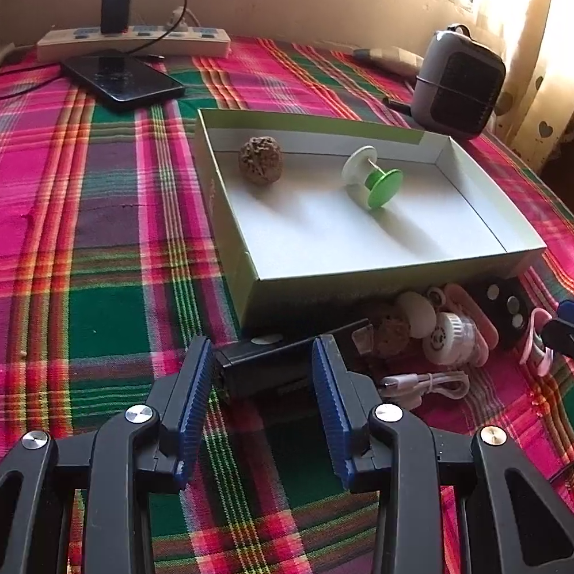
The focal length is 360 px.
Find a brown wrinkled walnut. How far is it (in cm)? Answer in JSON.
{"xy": [260, 156], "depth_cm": 21.6}
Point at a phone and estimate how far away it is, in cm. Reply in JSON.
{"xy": [122, 83], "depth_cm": 28.7}
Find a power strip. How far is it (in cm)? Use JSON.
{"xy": [193, 42], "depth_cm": 38.2}
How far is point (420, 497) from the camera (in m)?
0.05
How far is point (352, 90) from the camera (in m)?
0.42
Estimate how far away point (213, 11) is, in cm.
49.4
